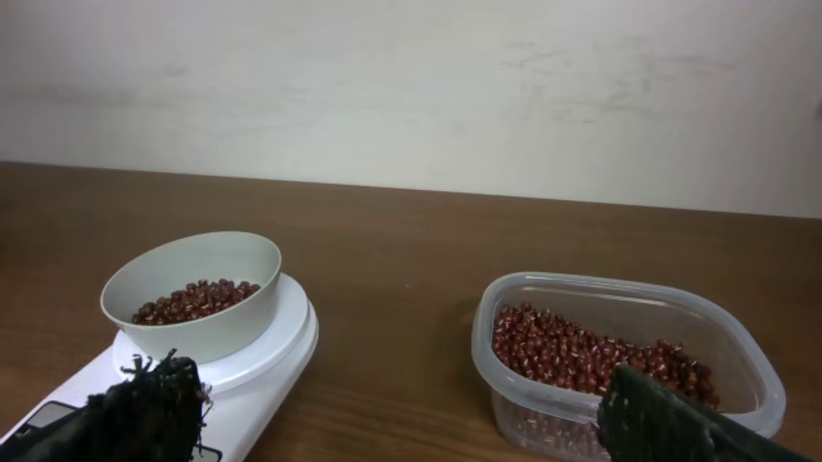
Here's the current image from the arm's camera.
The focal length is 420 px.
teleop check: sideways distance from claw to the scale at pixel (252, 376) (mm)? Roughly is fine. Left: 106 mm
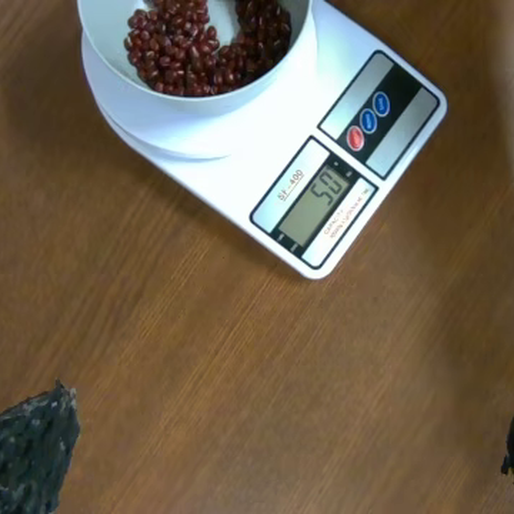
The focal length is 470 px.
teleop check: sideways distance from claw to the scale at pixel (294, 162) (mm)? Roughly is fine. Left: 3 mm
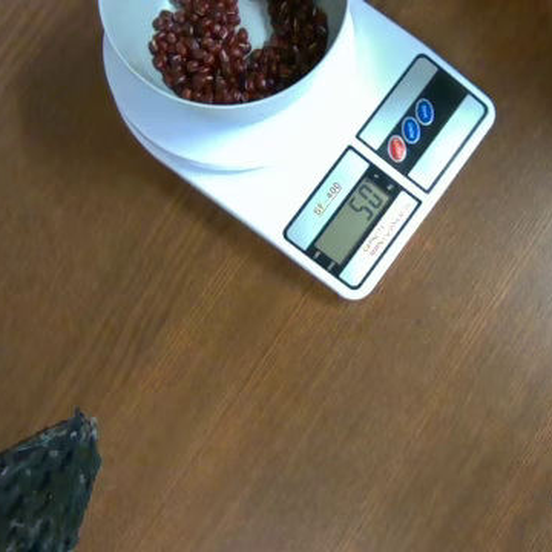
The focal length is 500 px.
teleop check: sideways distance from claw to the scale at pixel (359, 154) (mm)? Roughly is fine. Right: 13 mm
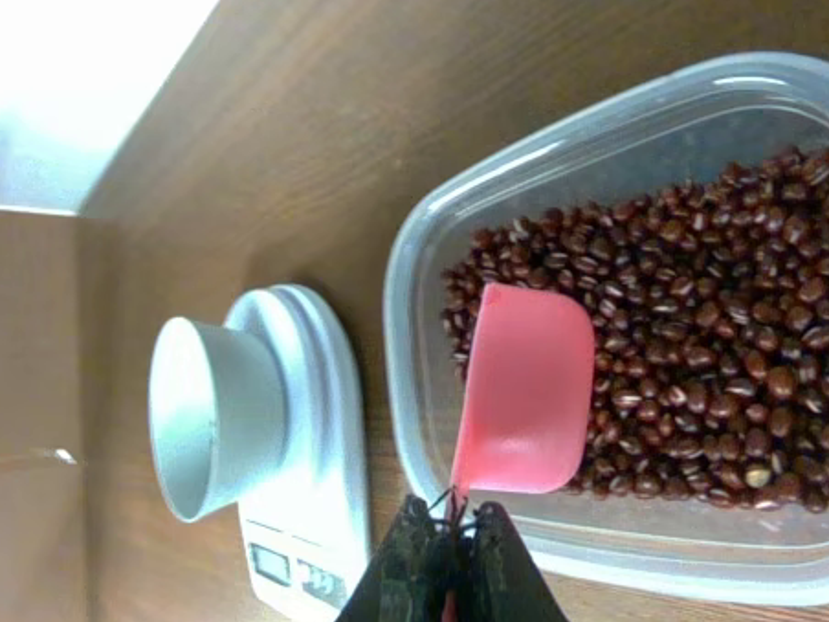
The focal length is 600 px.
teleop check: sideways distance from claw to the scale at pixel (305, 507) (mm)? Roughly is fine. Left: 99 mm
